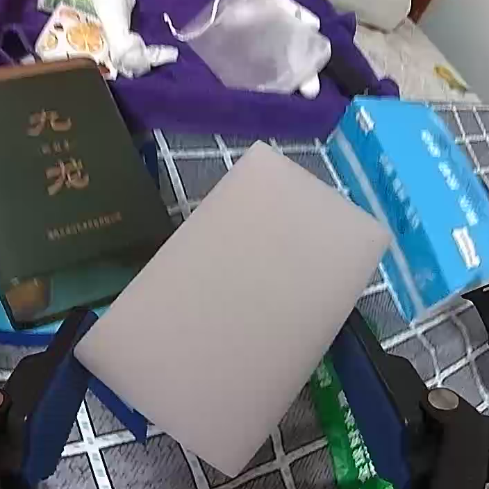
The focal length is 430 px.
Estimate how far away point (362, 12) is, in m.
0.489
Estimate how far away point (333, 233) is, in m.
0.115
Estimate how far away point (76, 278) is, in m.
0.167
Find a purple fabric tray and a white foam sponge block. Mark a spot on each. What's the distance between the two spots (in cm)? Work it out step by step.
Purple fabric tray: at (180, 97), depth: about 26.7 cm
White foam sponge block: at (219, 332), depth: about 10.0 cm
Offset across the image: about 10.2 cm
Depth offset = 26.7 - 10.0 = 16.7 cm
Distance = sqrt(offset across the image^2 + depth offset^2) = sqrt(10.2^2 + 16.7^2) = 19.6 cm
